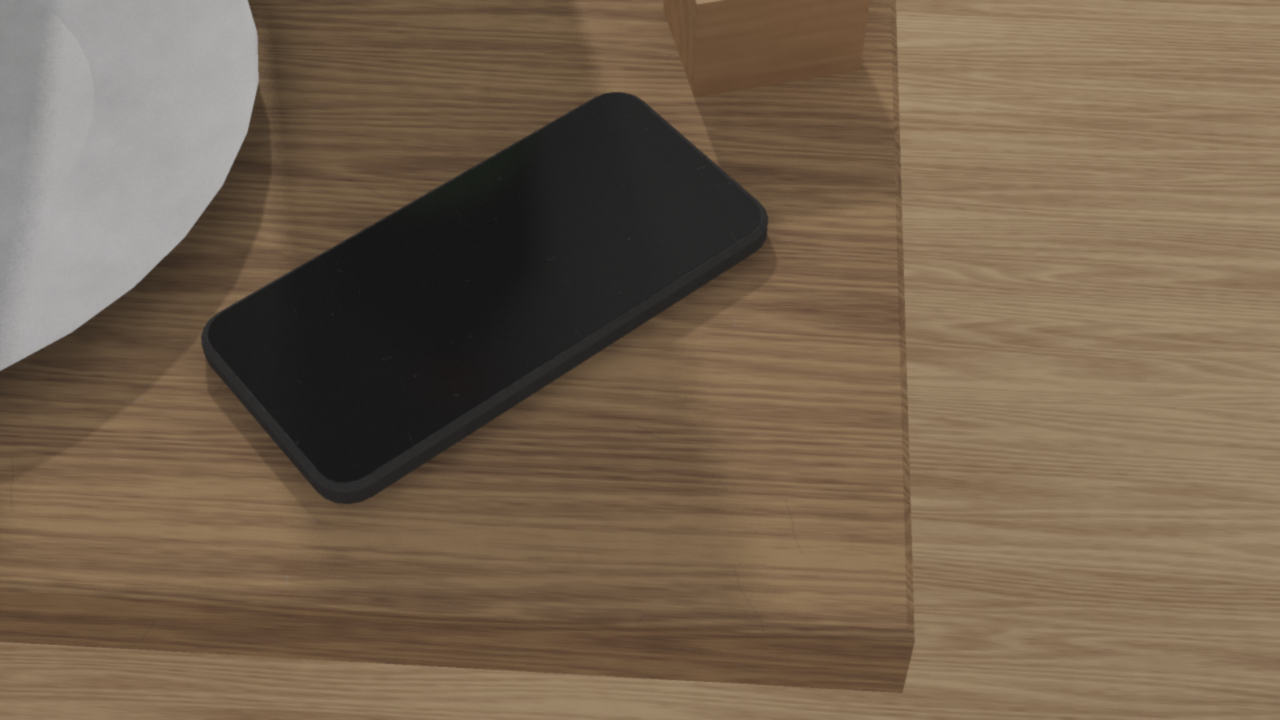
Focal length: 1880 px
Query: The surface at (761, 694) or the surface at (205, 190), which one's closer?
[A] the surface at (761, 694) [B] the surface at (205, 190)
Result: B
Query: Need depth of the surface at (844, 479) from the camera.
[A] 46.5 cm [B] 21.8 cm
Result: A
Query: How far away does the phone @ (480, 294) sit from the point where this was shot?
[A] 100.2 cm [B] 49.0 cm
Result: B
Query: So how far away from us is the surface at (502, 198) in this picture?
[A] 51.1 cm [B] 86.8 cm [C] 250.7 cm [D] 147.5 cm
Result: A
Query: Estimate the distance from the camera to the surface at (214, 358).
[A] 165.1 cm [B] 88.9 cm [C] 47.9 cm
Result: C
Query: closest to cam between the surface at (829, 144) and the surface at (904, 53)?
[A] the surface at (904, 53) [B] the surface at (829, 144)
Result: B
